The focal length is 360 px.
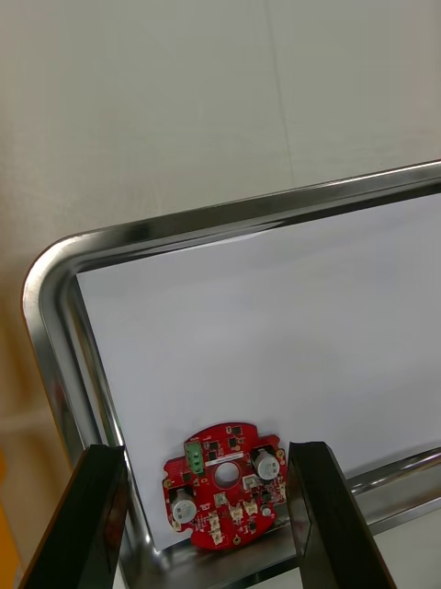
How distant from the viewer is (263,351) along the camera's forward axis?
0.258 meters

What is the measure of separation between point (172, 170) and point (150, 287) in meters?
0.076

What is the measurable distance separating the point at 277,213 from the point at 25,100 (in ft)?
0.531

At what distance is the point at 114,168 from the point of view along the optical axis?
22.3 cm

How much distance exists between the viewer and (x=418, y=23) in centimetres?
25.4

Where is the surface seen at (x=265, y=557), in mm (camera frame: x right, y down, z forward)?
(38, 195, 256)

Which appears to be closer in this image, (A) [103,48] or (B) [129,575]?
(A) [103,48]

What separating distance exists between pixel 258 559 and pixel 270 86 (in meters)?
0.328

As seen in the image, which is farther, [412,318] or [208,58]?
[412,318]

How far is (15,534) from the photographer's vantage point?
23.8 centimetres

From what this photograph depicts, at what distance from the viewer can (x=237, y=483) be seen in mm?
261

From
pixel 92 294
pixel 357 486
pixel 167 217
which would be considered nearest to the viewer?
pixel 167 217

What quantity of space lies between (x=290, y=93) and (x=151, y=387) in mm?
219

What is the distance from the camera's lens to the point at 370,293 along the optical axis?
270 mm

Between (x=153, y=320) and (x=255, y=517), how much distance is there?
16.5 cm

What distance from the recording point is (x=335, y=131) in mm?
250

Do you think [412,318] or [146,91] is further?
[412,318]

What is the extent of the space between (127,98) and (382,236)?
19.9cm

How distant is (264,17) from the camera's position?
23.0 centimetres

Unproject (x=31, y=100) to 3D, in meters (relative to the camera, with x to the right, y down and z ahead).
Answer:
(-0.105, -0.108, 0.209)

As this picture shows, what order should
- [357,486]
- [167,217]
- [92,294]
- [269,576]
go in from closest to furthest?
[167,217]
[92,294]
[269,576]
[357,486]

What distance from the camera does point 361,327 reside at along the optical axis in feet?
0.893

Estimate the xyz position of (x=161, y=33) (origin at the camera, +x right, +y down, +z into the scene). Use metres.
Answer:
(-0.031, -0.154, 0.218)
